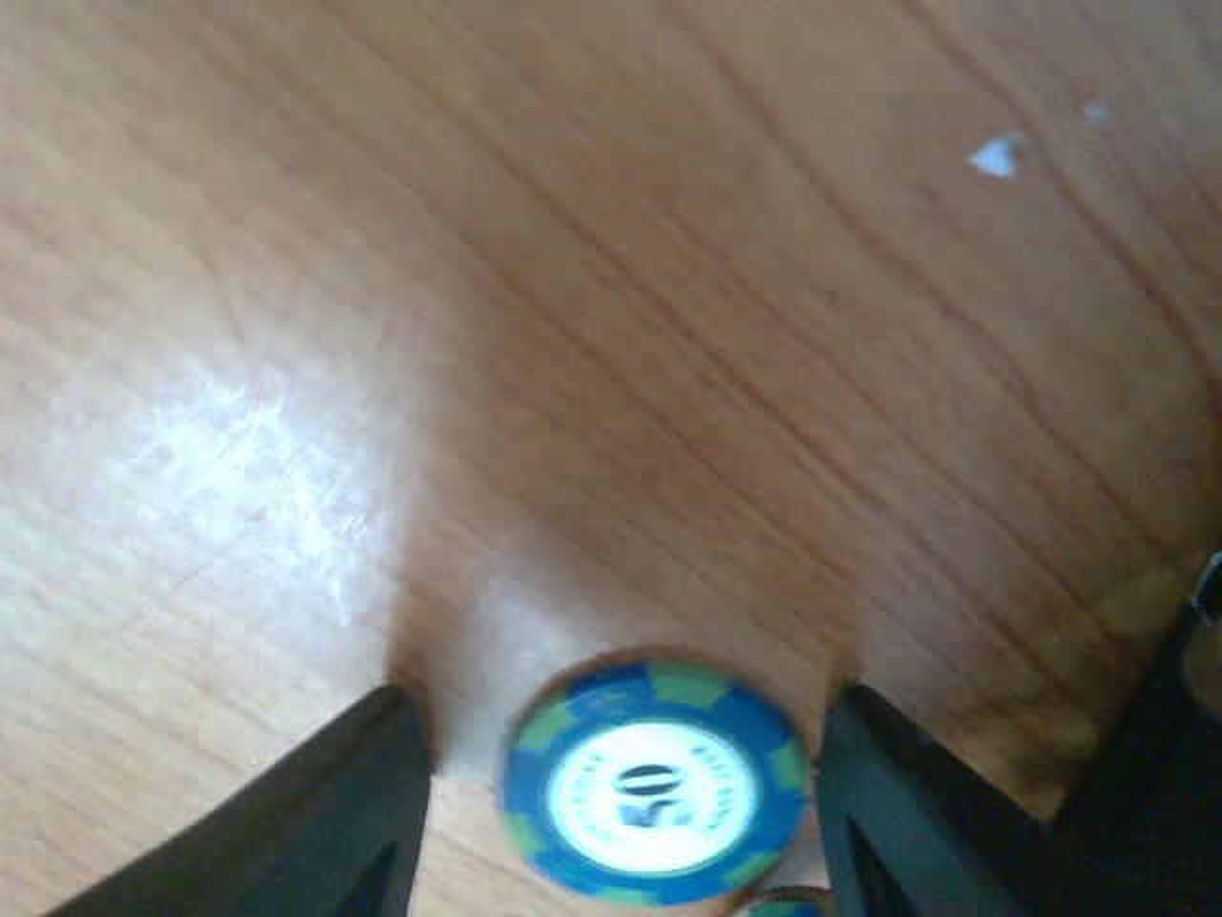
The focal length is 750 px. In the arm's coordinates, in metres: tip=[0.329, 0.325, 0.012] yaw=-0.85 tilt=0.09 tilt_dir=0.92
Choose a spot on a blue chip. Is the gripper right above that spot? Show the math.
Blue chip: pixel (659, 778)
Spot straight below the gripper: (620, 722)
Gap right in the image ≈ 0.005 m
Gap up in the image ≈ -0.005 m
Image right, in the arm's axes = (cos(yaw), sin(yaw)) = (cos(-0.85), sin(-0.85)) = (0.660, -0.751)
Image up, in the arm's axes = (-sin(yaw), cos(yaw)) = (0.751, 0.660)
Move = gap right × image right + gap up × image up = 0.005 × (0.660, -0.751) + (-0.005) × (0.751, 0.660) = (0.000, -0.007) m
New position = tip + move = (0.329, 0.325) + (0.000, -0.007) = (0.329, 0.318) m
Distance to move = √(0.000² + (-0.007)²) = 0.007 m
Lined up (within 0.02 m)? 0.007 < 0.02, so yes
